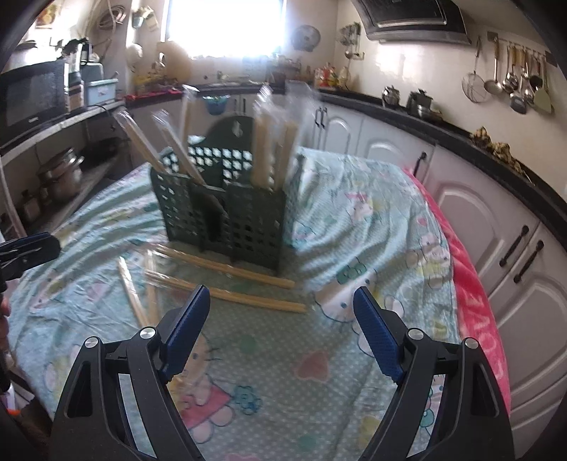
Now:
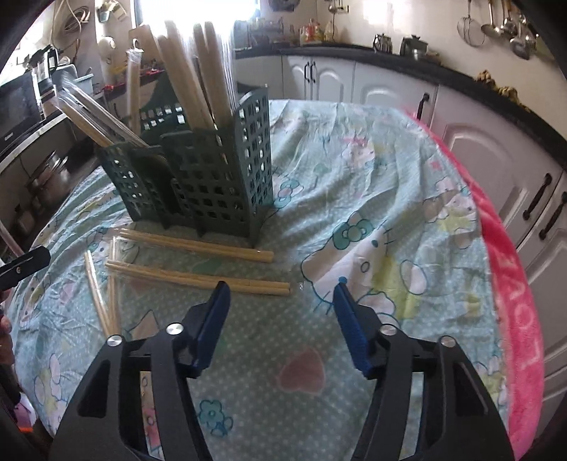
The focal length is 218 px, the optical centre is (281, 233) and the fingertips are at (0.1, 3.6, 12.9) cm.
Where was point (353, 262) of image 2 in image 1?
[350, 294]
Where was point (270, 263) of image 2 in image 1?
[291, 289]
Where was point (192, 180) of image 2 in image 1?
[241, 220]
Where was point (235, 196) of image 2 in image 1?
[272, 238]
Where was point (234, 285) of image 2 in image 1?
[264, 303]
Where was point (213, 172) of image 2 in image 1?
[262, 218]
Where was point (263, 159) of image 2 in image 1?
[292, 209]
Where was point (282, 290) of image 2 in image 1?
[300, 309]
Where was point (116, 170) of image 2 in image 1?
[166, 195]
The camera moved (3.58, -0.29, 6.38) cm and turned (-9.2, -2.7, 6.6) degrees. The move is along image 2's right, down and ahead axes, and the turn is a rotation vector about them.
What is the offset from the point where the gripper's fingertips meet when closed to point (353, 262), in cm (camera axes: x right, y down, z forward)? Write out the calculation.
In image 1: (350, 294)
Lens distortion: too large to triangulate
Depth by eye ~ 17.0 cm
Right of the camera ~ 5.8 cm
Down from the camera ~ 2.4 cm
Offset = (right, down, depth) - fingertips = (5.8, 2.4, 17.0) - (0.1, 3.6, 12.9) = (5.7, -1.2, 4.1) cm
Is that point where the fingertips would close? no
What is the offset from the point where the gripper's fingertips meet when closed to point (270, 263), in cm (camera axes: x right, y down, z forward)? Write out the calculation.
In image 1: (291, 289)
Lens distortion: small
Corrected for the turn = (291, 289) rotated by (9.2, 2.7, -6.6) degrees = (305, 251)
Disparity in x = 305 - 270 = 35 px
Pixels from centre = 305 - 281 = 24 px
Depth = (focal length * move right - pixels from centre * move ahead) / disparity = (218 * 3.58 - 24 * 6.38) / 35 = (780.44 - 153.12) / 35 = 627.32 / 35 = 17.9 cm
Right of the camera = (x - centre x) * depth / focal length = (270 - 281) * 17.9 / 218 = -0.9 cm
Down from the camera = (y - centre y) * depth / focal length = (263 - 233) * 17.9 / 218 = 2.5 cm
Offset = (right, down, depth) - fingertips = (-0.9, 2.5, 17.9) - (0.1, 3.6, 12.9) = (-1.0, -1.1, 5.0) cm
Is that point where the fingertips would close? no
